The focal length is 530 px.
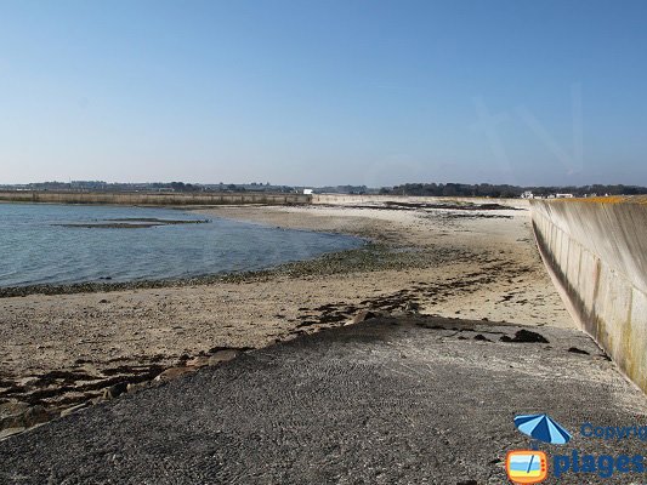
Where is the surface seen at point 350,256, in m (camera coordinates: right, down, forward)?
(1.28, 0.67, 25.51)

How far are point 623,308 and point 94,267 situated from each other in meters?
20.5

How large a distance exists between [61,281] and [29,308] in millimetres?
5494

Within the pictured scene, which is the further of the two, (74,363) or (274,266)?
(274,266)

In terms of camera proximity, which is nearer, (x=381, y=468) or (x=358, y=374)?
(x=381, y=468)

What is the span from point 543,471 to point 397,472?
39.5 inches

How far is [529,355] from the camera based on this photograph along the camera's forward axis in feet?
22.1

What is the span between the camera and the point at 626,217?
15.4ft

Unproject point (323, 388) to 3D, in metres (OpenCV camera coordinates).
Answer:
(0.00, 1.47, 5.38)

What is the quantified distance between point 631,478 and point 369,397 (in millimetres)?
2231

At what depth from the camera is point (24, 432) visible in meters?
4.36

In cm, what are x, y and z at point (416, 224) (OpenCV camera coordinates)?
(839, -157, 4800)

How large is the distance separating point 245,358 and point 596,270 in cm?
550

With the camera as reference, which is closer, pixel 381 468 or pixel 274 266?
pixel 381 468

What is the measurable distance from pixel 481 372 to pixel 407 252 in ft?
70.3

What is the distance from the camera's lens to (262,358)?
6435mm

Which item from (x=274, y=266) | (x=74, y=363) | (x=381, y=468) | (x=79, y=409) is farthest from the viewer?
(x=274, y=266)

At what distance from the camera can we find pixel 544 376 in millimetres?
5845

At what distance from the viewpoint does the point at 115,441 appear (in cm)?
413

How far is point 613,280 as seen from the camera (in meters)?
6.84

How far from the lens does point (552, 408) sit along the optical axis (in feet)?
16.0

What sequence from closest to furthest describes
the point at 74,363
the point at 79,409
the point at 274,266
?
the point at 79,409 → the point at 74,363 → the point at 274,266

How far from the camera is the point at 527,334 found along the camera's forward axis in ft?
25.6
